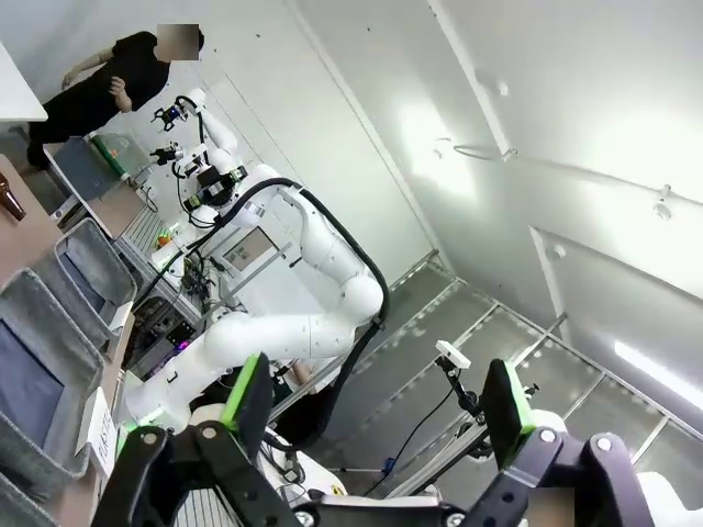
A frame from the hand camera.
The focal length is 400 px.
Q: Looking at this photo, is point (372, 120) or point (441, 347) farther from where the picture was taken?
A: Point (372, 120).
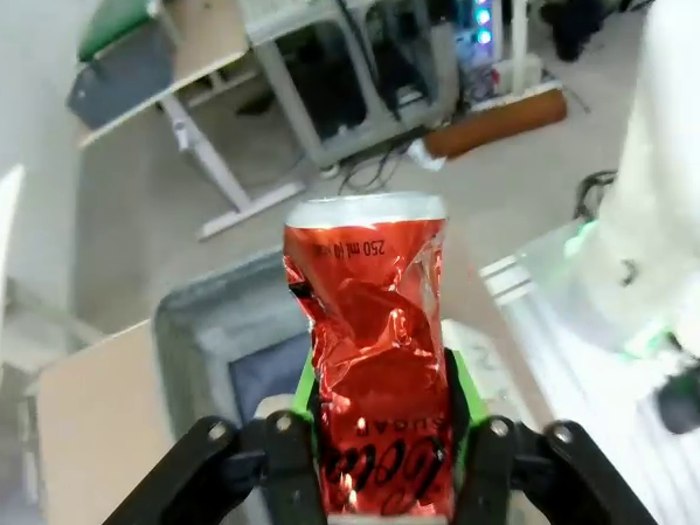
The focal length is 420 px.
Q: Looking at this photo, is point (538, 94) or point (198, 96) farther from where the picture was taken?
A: Point (198, 96).
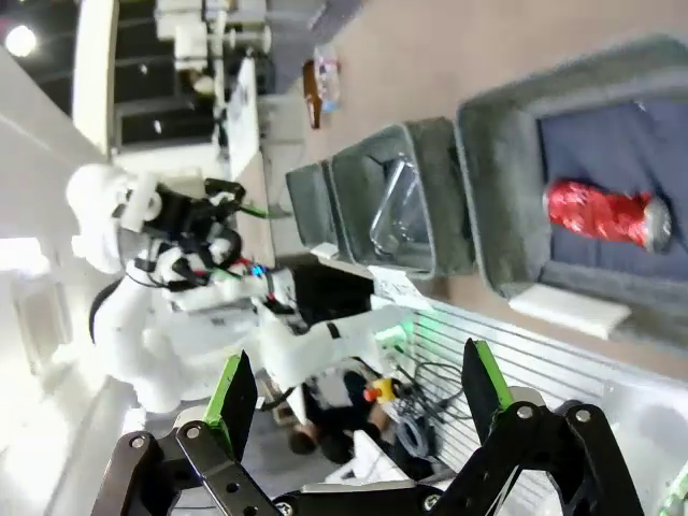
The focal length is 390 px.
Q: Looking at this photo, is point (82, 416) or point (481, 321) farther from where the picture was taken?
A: Point (82, 416).
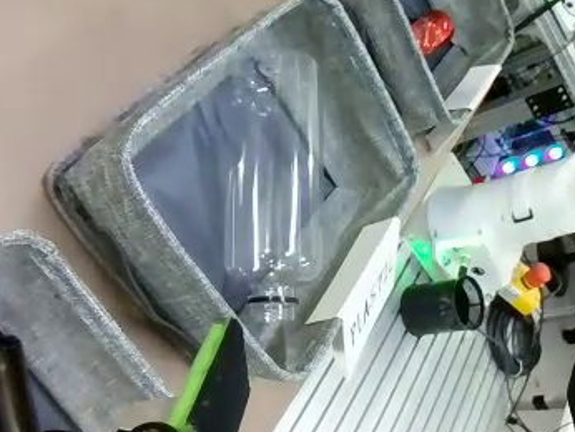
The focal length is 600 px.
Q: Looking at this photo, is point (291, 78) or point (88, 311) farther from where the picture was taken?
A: Point (291, 78).
